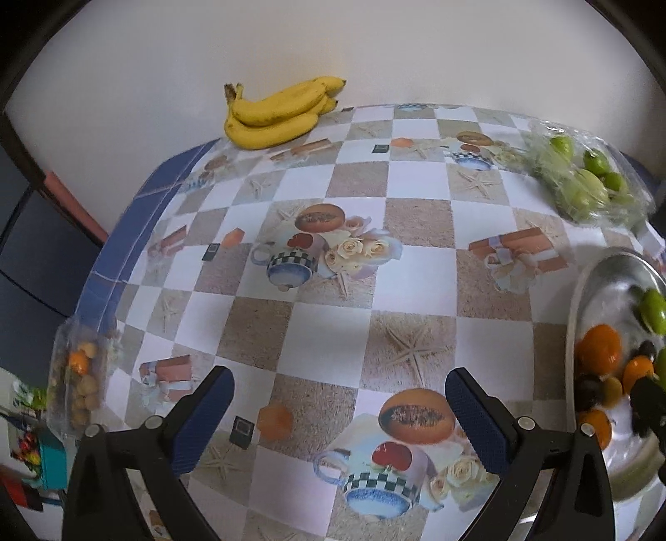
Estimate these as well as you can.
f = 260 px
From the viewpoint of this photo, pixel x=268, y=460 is 16.0 centimeters away.
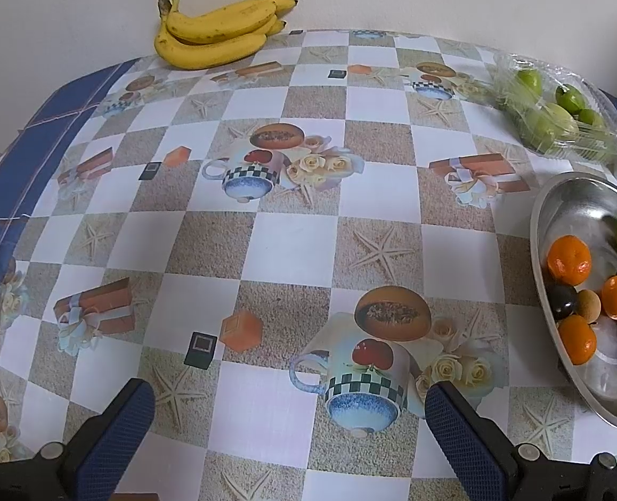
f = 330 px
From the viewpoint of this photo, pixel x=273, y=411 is 18.9 centimeters away.
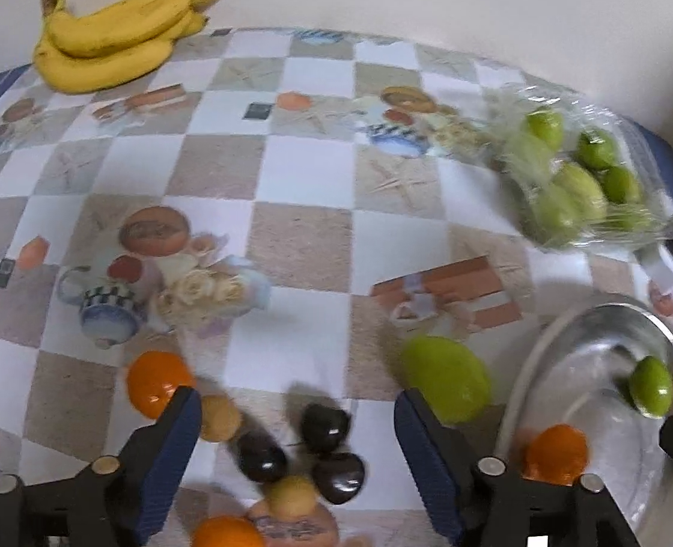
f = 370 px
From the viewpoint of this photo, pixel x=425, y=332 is 21.7 centimeters away.
